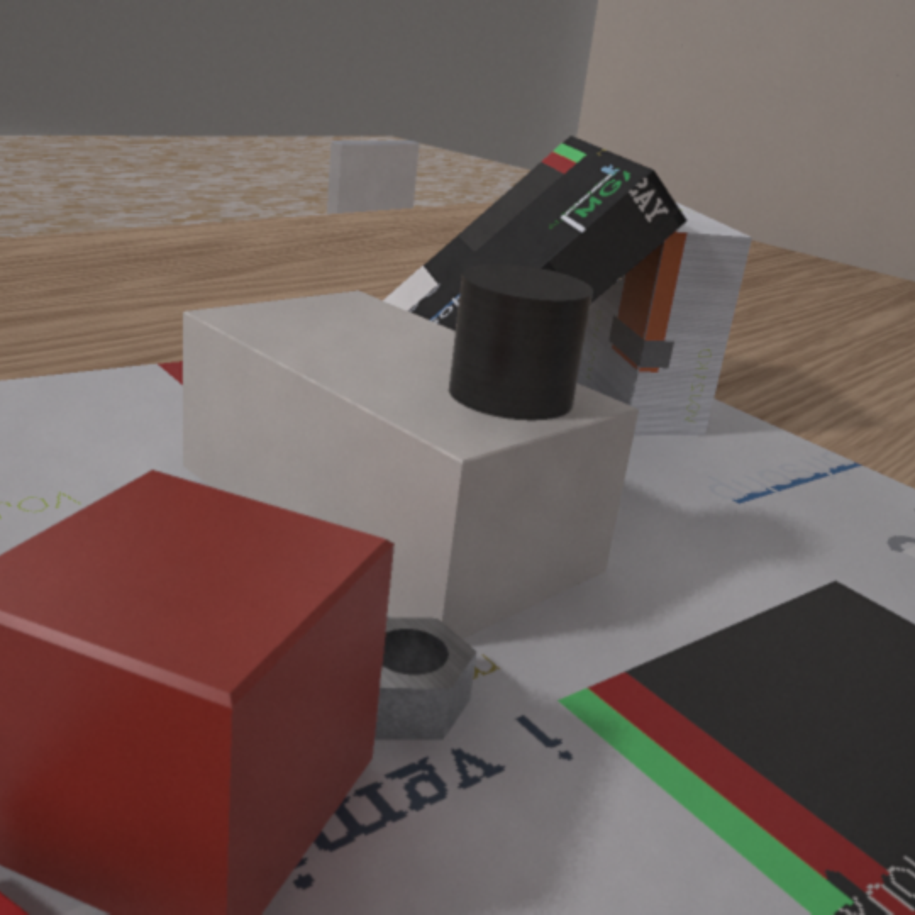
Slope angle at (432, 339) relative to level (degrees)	0
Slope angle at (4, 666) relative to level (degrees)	90
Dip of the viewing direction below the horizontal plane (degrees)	24
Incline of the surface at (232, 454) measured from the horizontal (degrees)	90
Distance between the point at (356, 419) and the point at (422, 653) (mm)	59
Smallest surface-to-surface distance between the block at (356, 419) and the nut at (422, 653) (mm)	7
